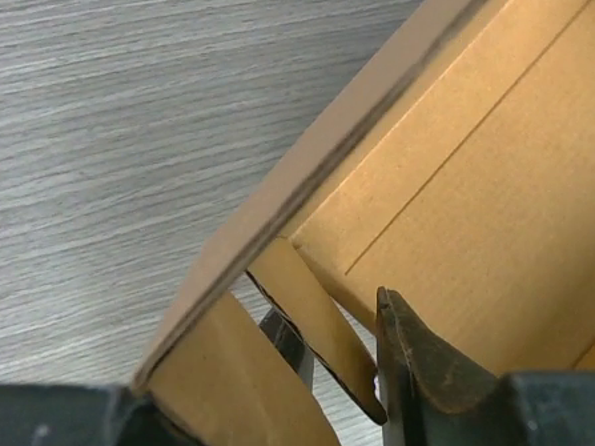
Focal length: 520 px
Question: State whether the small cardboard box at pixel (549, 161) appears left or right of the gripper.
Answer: right

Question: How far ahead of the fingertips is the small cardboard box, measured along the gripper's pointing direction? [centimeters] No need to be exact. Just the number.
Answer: 8

